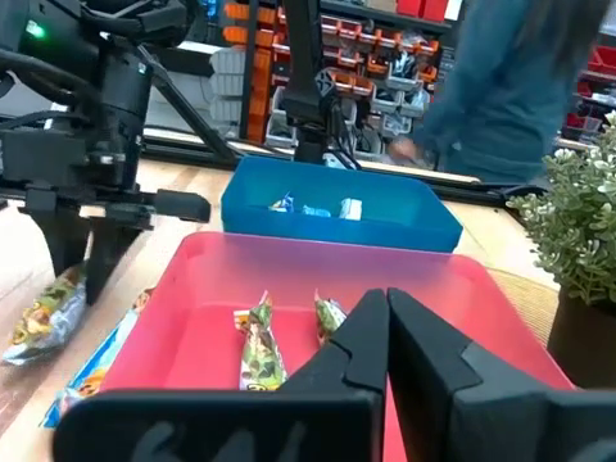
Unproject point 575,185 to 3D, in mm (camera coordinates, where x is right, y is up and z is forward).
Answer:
(193, 33, 283)

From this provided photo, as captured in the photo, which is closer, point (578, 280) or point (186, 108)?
point (578, 280)

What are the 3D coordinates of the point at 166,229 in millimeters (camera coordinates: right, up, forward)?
(-157, 2, 481)

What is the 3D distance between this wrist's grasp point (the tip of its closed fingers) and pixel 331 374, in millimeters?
49

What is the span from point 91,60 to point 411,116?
1.900m

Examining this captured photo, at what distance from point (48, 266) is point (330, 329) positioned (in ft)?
0.858

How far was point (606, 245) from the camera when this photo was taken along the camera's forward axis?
25.7 cm

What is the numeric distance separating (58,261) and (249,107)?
2.143 metres

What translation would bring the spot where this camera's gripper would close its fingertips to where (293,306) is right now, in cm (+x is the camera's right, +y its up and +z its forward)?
(-3.2, -4.9, 27.1)

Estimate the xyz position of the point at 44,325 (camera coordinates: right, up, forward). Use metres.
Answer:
(-0.173, -0.062, 0.288)

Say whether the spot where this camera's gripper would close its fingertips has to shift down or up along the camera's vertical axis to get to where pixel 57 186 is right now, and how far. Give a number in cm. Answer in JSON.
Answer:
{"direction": "up", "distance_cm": 5.0}

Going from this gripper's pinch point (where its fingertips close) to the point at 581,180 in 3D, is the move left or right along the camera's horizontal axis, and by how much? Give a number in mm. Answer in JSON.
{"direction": "right", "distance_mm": 175}

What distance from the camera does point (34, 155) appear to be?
293mm

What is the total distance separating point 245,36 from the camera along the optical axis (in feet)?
7.462

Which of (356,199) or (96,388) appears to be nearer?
(96,388)

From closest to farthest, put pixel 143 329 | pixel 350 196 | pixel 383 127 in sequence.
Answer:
pixel 143 329 < pixel 350 196 < pixel 383 127

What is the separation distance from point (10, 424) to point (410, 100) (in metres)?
2.068

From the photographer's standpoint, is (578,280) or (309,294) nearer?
(578,280)

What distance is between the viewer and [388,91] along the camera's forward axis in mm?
2046

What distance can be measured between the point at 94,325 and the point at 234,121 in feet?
7.471

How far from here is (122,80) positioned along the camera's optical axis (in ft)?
1.098

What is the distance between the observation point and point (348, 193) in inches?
21.86

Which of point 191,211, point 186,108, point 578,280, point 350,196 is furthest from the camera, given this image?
point 186,108

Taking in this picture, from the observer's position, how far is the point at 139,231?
0.377 m

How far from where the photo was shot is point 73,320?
0.311m

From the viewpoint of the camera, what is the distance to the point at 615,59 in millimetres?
3204

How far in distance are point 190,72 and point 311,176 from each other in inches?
111.41
